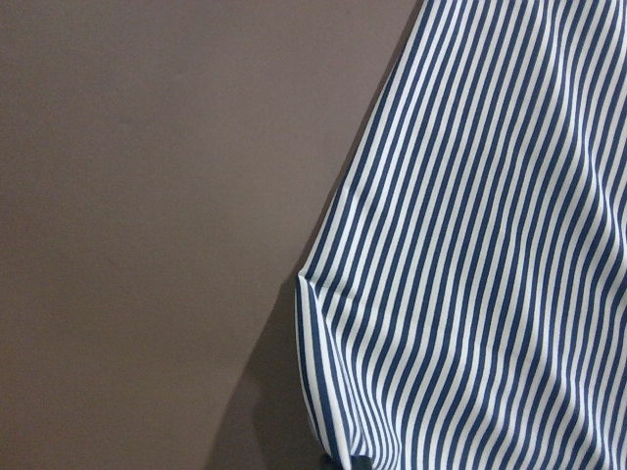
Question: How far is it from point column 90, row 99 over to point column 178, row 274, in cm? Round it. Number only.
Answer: 9

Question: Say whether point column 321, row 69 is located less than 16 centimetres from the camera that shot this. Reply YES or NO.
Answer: NO.

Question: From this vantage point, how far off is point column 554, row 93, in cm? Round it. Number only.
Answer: 24

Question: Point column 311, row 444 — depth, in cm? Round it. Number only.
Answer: 21

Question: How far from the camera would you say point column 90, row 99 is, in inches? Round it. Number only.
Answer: 8

